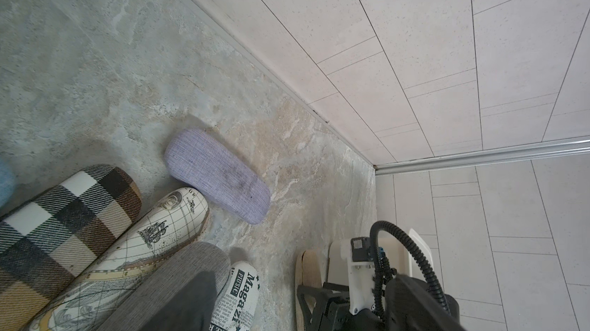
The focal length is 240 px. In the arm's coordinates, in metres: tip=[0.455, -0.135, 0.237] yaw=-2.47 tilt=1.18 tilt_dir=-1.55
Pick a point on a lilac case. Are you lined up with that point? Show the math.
Lilac case: at (216, 174)
Spot straight below the gripper: (121, 259)
Error right in the image ≈ 0.075 m
Error up in the image ≈ 0.082 m
Image right, in the arm's axes = (cos(yaw), sin(yaw)) = (cos(-2.47), sin(-2.47)) = (-0.783, -0.622)
Image up, in the arm's axes = (-sin(yaw), cos(yaw)) = (0.622, -0.783)
Move = error right × image right + error up × image up = 0.075 × (-0.783, -0.622) + 0.082 × (0.622, -0.783) = (-0.008, -0.111) m
New position = tip + move = (0.455, -0.135) + (-0.008, -0.111) = (0.447, -0.246) m
Length of the move = √((-0.008)² + (-0.111)²) = 0.111 m
Lined up (within 0.02 m)? 0.111 ≥ 0.02, so no
